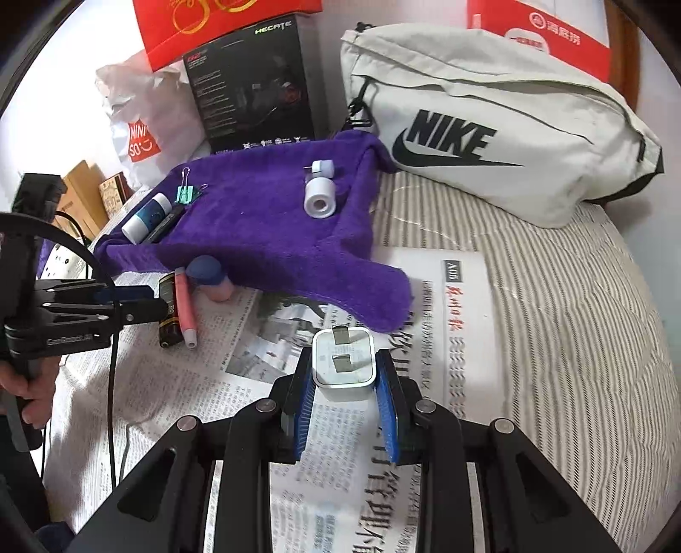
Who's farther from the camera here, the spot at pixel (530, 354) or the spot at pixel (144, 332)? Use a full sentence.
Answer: When the spot at pixel (530, 354) and the spot at pixel (144, 332) are compared by camera distance, the farther is the spot at pixel (144, 332).
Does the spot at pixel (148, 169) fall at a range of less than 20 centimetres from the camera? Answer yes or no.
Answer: No
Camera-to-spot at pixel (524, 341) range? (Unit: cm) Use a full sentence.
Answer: Measured from the camera, the spot at pixel (524, 341) is 15 centimetres away.
